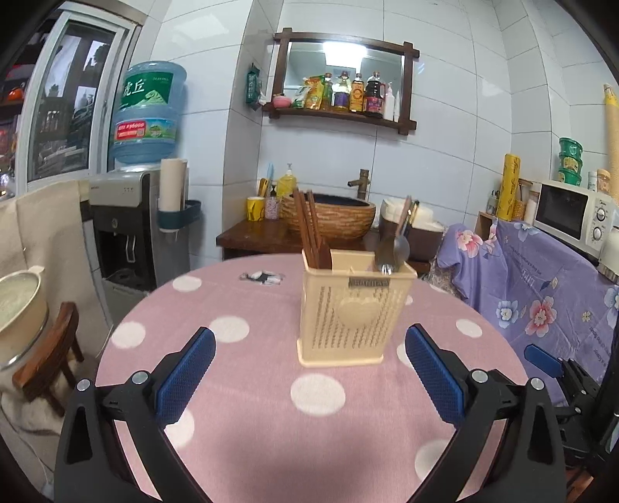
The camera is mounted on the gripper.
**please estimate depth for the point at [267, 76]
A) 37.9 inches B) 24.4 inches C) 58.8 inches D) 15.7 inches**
A)

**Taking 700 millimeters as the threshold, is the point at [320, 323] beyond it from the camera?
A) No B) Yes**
A)

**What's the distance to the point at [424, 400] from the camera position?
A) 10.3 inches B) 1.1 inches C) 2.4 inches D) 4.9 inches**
A)

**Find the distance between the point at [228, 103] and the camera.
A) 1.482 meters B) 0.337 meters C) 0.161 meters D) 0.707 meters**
D)

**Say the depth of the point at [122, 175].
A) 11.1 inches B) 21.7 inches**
B)

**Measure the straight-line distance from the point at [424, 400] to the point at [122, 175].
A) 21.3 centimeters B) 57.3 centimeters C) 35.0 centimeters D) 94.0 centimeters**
D)

